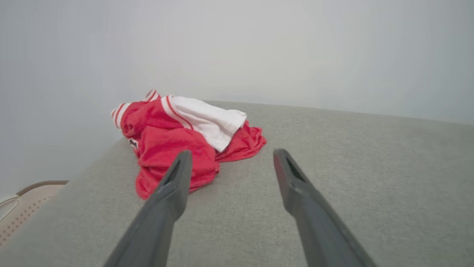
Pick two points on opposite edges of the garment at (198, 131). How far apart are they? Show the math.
Real size ≈ 17.9 cm
Opposite edges: (134, 153), (246, 115)
Apparent size = √((246 - 134)² + (153 - 115)²) = 118 px
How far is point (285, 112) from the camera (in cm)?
47.1
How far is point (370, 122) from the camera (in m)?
0.41
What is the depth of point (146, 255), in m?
0.06
